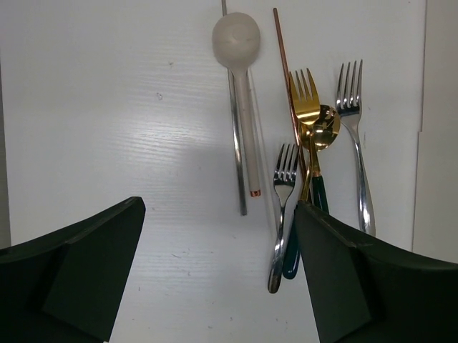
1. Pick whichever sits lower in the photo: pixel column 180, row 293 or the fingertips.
pixel column 180, row 293
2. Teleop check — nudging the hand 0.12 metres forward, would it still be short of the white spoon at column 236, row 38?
yes
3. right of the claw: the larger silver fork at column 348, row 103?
yes
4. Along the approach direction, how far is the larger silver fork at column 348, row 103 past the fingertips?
approximately 15 centimetres
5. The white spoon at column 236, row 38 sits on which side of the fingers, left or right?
right
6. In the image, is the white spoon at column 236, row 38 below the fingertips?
no
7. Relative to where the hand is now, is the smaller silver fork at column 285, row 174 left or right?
right
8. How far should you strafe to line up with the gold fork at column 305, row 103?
right: 8 centimetres
